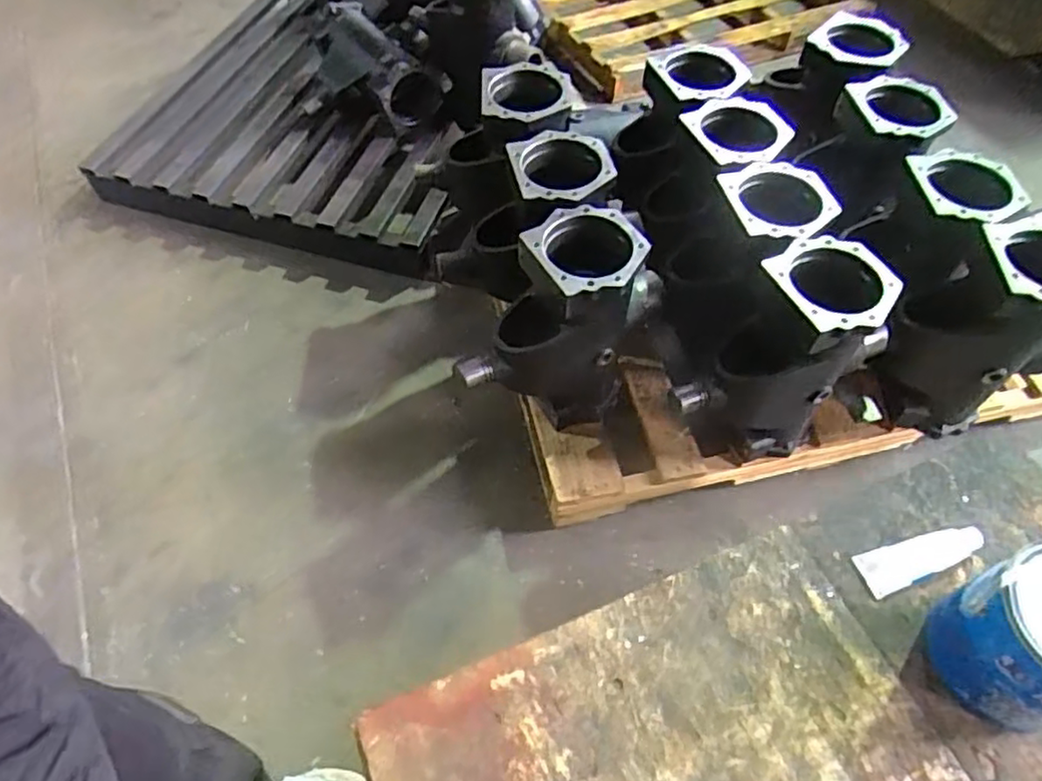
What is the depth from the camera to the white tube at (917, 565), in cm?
81.0
